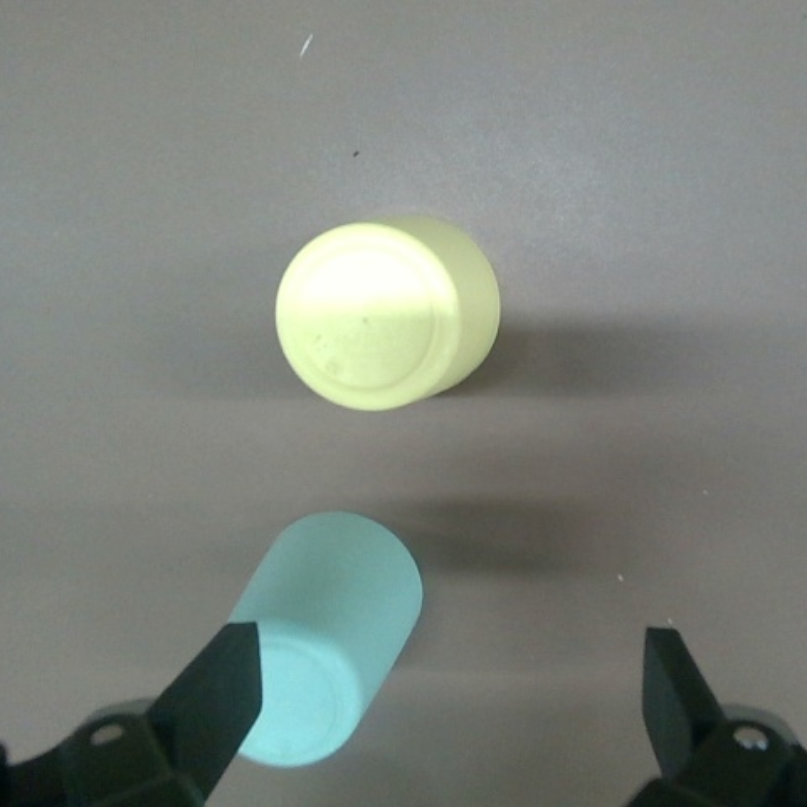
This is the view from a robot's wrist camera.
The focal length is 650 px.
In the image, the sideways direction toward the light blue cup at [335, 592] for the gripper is left.
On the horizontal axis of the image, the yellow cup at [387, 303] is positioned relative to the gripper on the left.
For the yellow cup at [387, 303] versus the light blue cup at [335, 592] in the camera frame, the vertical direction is up.
